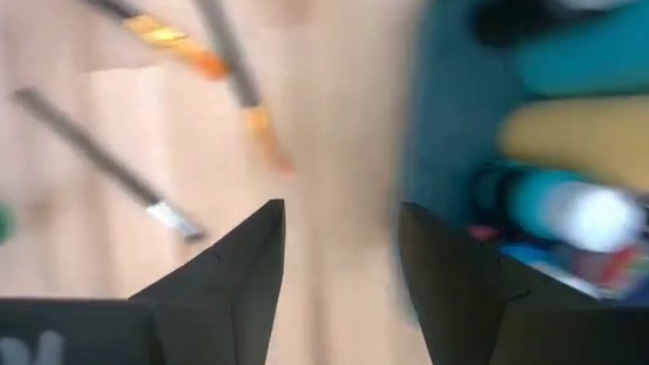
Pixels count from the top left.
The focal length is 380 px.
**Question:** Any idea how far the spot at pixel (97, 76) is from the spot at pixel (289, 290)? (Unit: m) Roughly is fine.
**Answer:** 0.18 m

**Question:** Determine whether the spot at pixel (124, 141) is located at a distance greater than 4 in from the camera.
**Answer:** yes

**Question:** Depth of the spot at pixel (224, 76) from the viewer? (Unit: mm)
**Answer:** 231 mm

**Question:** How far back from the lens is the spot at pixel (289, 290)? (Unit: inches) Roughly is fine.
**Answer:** 10 in

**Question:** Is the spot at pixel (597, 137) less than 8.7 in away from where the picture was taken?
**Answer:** yes

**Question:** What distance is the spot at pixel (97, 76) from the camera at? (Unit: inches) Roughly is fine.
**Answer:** 9 in

